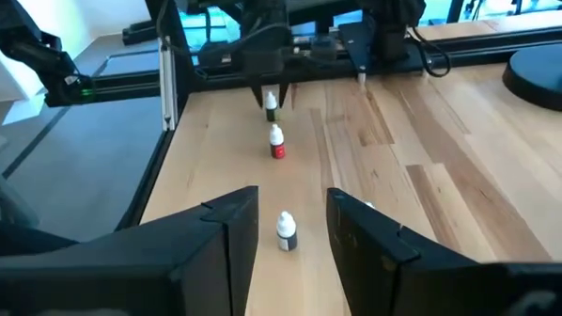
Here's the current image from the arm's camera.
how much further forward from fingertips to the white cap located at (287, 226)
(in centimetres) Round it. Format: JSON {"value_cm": 14}
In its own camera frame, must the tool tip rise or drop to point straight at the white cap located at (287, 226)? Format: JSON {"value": "down"}
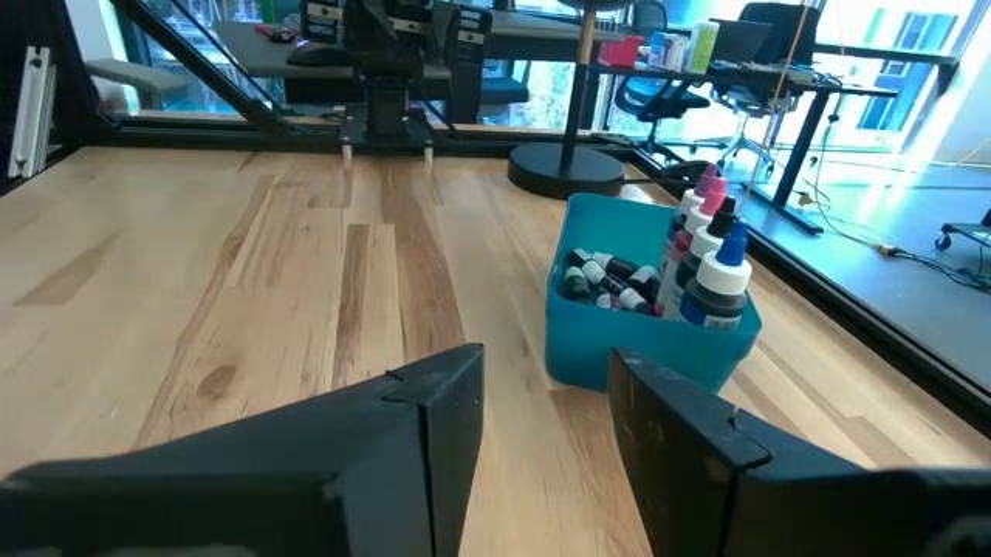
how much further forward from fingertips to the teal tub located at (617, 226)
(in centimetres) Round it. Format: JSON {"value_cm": 34}
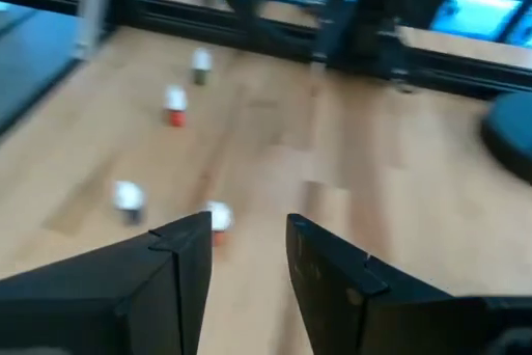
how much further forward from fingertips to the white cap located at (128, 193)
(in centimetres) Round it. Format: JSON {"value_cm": 15}
